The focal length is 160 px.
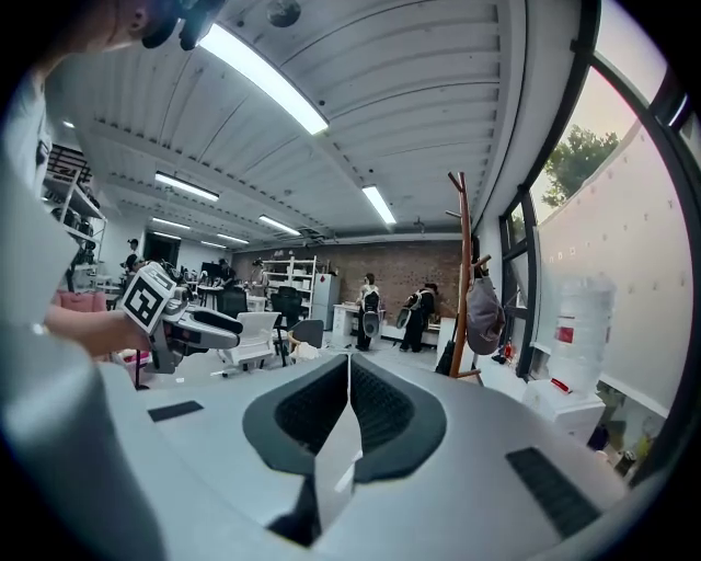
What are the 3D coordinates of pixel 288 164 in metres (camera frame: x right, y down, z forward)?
(-0.936, -1.638, 2.115)

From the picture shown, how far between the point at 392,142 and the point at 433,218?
2283 millimetres

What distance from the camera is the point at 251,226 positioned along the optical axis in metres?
4.47

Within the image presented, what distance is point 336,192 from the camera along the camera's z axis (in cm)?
282.6

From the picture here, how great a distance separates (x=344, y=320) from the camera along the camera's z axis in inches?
159.27

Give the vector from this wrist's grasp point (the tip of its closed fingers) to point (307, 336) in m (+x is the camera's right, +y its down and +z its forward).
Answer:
(-0.517, 0.673, 1.750)

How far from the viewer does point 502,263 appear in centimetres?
215.2

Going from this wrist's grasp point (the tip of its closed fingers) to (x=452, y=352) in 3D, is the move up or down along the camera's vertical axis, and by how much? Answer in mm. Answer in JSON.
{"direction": "down", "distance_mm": 235}

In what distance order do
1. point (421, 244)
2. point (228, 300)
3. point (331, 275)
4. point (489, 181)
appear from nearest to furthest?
point (489, 181) < point (228, 300) < point (421, 244) < point (331, 275)

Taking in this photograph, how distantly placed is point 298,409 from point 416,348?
12.408 feet

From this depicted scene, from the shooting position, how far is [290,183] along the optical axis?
2.60 meters

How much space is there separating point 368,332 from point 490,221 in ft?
9.71

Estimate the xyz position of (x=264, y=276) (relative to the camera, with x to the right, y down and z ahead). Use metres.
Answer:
(-1.921, 0.029, 3.417)

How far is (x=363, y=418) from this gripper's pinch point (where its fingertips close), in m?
0.04

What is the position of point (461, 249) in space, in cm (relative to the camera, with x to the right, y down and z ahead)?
(251.1, -59.6, 337.8)

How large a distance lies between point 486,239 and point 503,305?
1109mm

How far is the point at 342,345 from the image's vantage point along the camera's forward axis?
3.37 m

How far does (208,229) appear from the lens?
169.04 inches

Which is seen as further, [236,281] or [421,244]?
[236,281]

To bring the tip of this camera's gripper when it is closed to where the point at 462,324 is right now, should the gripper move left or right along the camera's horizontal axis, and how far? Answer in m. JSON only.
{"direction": "right", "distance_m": 0.398}

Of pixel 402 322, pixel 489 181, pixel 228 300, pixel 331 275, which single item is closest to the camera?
pixel 489 181

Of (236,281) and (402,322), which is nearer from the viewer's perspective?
(402,322)

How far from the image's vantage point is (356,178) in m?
2.24

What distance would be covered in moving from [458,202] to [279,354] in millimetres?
4018

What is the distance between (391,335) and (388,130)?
398.2cm

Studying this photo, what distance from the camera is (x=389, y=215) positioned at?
109.11 inches

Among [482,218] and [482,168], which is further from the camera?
[482,218]
